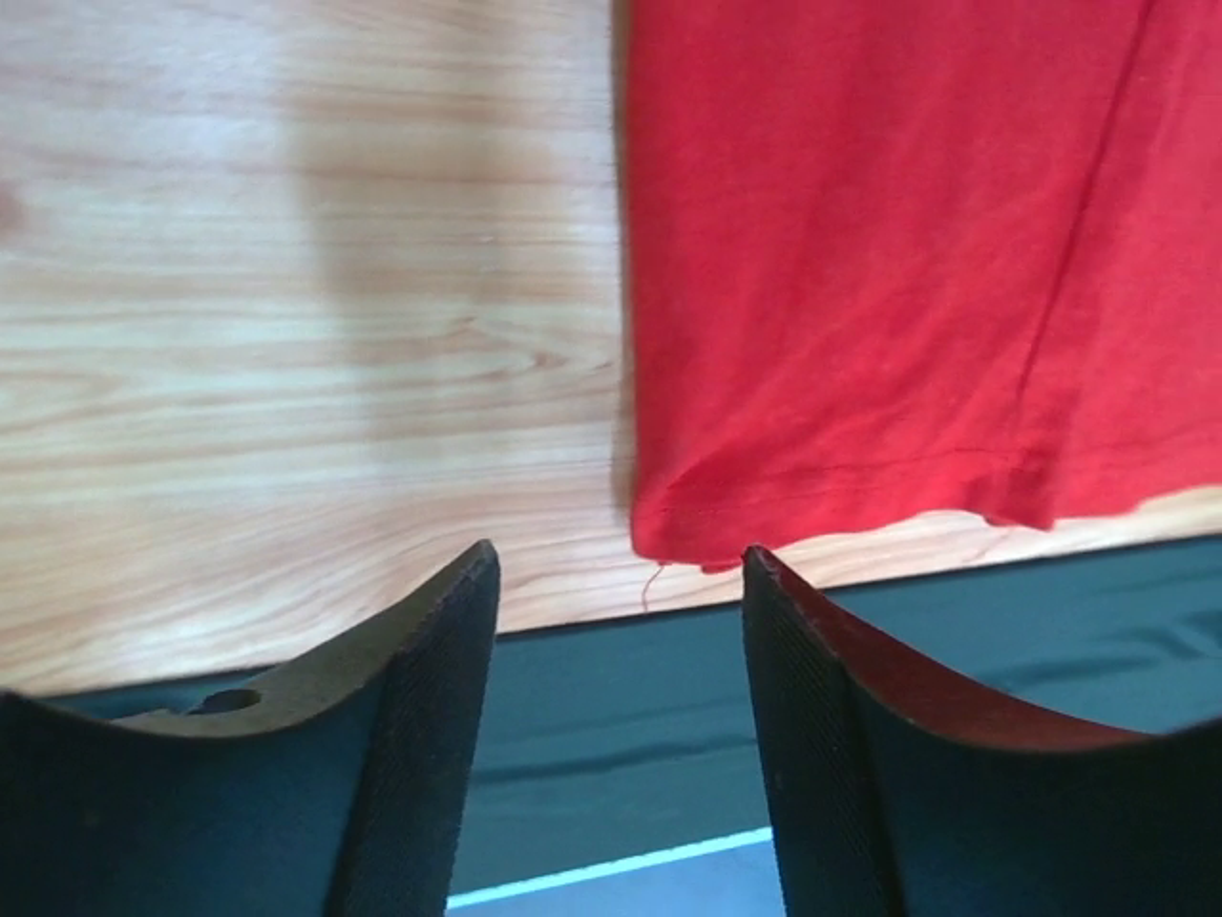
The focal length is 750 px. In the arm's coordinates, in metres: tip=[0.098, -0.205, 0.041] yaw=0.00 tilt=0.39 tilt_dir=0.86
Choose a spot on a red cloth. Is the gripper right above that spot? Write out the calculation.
Red cloth: at (927, 220)
Where the gripper would land: (581, 472)
Gap right in the image ≈ 0.077 m
Gap up in the image ≈ 0.055 m
Image right, in the arm's axes = (cos(yaw), sin(yaw)) = (cos(0.00), sin(0.00)) = (1.000, 0.000)
Image up, in the arm's axes = (-sin(yaw), cos(yaw)) = (0.000, 1.000)
Move = gap right · image right + gap up · image up = 0.077 · (1.000, 0.000) + 0.055 · (0.000, 1.000) = (0.077, 0.055) m
New position = tip + move = (0.098, -0.205) + (0.077, 0.055) = (0.175, -0.150) m
Length of the move = √(0.077² + 0.055²) = 0.095 m
Lined up (within 0.02 m)? 0.095 ≥ 0.02, so no
